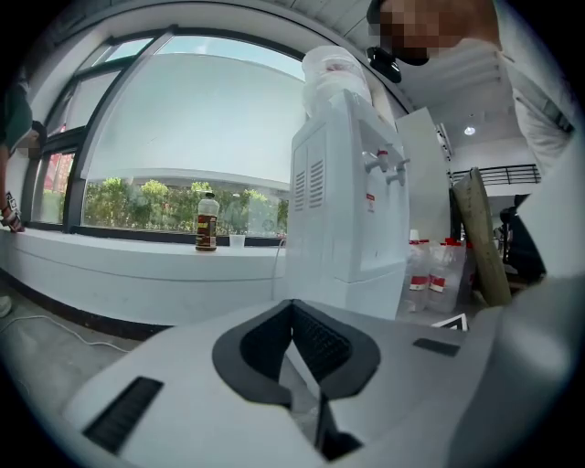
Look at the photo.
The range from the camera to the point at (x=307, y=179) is 36.9 cm.
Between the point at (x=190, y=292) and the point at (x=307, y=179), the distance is 55.5 cm.
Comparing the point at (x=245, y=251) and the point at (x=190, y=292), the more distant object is the point at (x=245, y=251).
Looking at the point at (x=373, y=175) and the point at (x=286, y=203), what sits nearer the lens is the point at (x=373, y=175).
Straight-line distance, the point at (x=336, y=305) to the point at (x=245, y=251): 46.2 cm.
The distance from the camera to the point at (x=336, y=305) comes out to 25.2 cm.
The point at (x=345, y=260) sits 24.4 cm from the camera.
